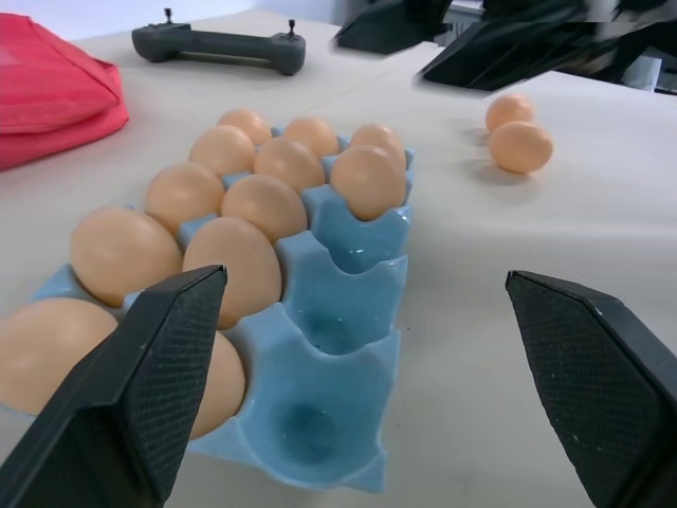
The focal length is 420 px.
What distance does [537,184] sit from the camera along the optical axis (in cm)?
32.3

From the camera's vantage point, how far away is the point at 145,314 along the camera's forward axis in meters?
0.070

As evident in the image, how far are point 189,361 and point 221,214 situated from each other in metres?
0.122

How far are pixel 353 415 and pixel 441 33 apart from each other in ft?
0.612

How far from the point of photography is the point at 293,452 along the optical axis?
0.135m

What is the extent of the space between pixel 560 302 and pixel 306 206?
0.147 metres

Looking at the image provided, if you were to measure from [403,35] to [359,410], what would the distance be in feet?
0.592

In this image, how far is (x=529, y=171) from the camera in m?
0.329

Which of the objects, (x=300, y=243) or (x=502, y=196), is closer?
(x=300, y=243)

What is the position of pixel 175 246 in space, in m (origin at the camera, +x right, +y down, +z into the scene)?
(-0.068, -0.004, 0.175)

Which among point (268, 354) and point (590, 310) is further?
point (268, 354)

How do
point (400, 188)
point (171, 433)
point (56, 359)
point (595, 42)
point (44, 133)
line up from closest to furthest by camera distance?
point (171, 433)
point (56, 359)
point (595, 42)
point (400, 188)
point (44, 133)

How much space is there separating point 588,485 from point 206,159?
0.704ft

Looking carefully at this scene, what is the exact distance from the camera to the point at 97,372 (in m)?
0.060

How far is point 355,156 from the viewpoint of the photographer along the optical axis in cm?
22.6

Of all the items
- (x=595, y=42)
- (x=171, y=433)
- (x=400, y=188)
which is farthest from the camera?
(x=400, y=188)

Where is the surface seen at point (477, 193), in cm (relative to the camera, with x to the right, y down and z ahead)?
(10.2, -4.6, 30.4)

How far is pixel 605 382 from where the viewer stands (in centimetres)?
6.7

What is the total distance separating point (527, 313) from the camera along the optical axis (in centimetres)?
9.5

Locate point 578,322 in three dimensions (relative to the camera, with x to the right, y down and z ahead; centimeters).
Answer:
(4.3, 1.2, 7.5)

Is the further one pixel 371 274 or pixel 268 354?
pixel 371 274

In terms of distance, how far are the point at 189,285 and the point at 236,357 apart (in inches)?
2.35

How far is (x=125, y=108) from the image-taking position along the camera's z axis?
0.352 m
